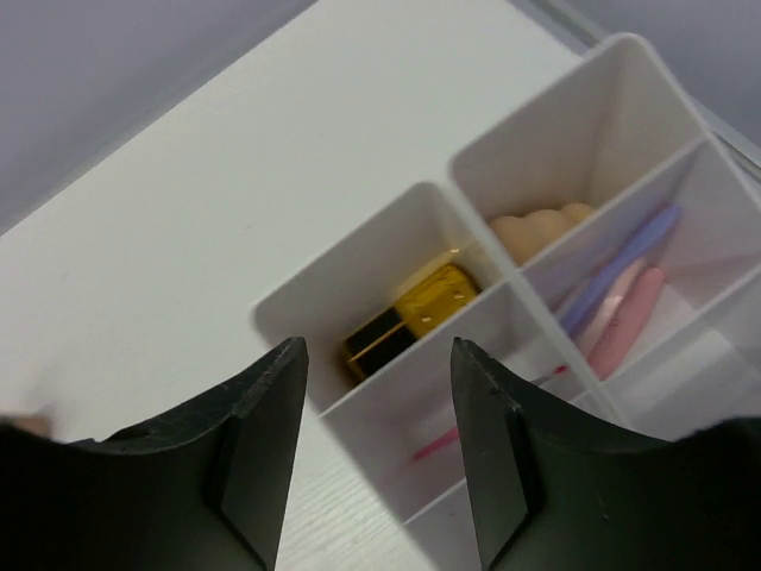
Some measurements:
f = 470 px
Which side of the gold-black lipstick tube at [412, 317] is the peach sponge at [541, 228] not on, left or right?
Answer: left
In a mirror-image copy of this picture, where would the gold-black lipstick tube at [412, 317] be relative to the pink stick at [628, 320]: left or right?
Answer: right
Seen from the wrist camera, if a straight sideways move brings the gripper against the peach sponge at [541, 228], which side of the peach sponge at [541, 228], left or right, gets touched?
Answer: left
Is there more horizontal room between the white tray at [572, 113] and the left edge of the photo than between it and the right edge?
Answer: yes
